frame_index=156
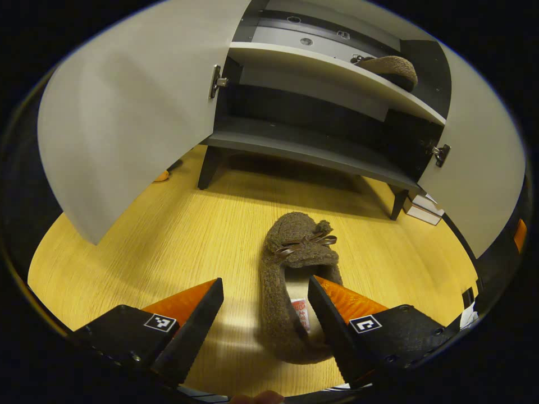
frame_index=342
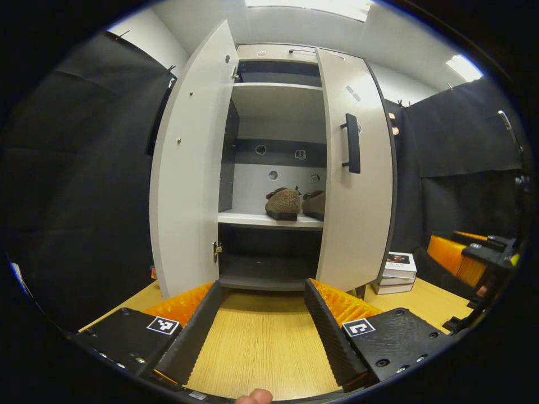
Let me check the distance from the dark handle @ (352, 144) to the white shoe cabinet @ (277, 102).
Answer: 39.6 centimeters
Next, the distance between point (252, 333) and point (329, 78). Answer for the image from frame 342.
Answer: 94.3 centimeters
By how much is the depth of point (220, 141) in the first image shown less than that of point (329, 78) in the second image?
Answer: 12.3 centimeters
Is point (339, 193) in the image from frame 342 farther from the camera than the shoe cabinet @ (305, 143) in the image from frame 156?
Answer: yes
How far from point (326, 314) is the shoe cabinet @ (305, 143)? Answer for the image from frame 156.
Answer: 34.9 centimeters
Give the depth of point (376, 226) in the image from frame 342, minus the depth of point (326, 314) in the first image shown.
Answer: 35.7 centimeters
